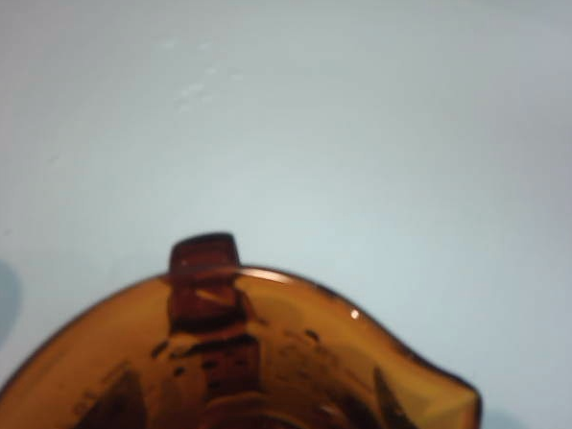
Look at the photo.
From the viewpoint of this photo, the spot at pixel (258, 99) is 19.8 cm away.
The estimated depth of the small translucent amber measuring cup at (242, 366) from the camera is 8.0 cm.
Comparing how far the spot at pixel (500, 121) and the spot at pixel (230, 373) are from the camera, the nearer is the spot at pixel (230, 373).
